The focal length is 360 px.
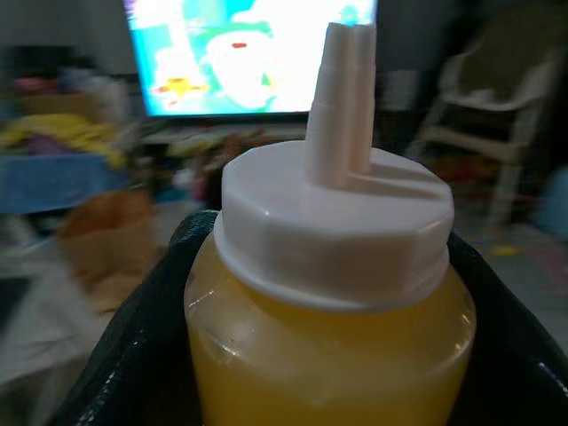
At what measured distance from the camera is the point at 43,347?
955 millimetres

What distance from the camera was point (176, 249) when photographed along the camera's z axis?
0.212 ft

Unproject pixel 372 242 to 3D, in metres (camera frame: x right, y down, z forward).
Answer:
(0.014, 0.005, 0.057)

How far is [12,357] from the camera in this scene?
3.089ft

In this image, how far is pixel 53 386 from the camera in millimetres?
886

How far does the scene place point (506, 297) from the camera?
0.220 feet

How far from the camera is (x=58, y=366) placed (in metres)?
0.917

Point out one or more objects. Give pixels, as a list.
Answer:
- white nozzle cap [336, 214]
- yellow squeeze bottle [331, 351]

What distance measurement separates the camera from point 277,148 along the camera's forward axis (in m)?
0.072

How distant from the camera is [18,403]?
0.865m
